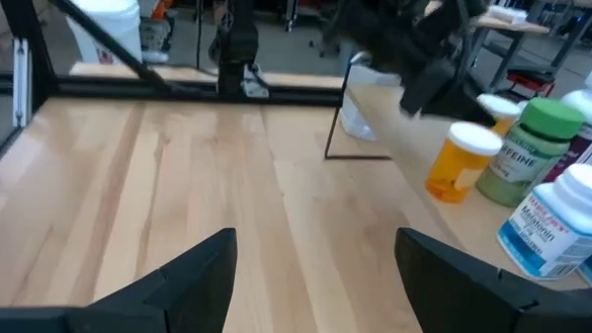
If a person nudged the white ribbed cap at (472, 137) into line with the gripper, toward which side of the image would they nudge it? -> left
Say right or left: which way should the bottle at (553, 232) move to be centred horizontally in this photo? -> left
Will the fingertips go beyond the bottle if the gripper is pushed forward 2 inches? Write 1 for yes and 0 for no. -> 0
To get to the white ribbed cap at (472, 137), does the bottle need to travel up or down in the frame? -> up
